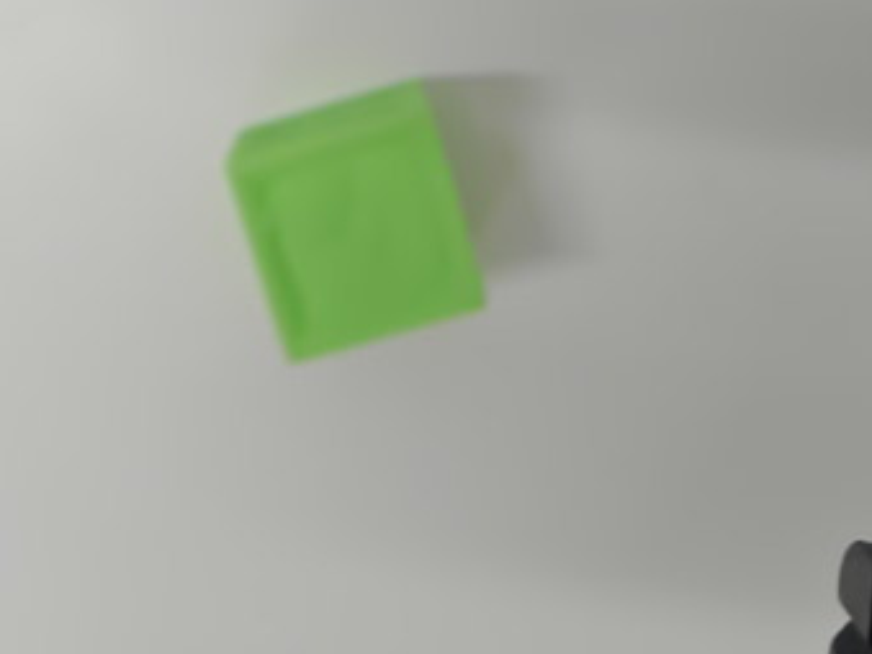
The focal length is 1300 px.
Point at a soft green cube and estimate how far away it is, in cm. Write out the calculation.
Position in the image: (345, 196)
Opposite edges: (321, 109), (387, 332)
Apparent size = sqrt((387 - 321)^2 + (332 - 109)^2) = 233 px
Actual size: about 6.3 cm
Depth = focal length * actual size / apparent size = 1300 * 6.3 / 233 = 35.2 cm
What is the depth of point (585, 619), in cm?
40.3
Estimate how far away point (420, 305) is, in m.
0.330
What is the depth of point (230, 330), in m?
0.383
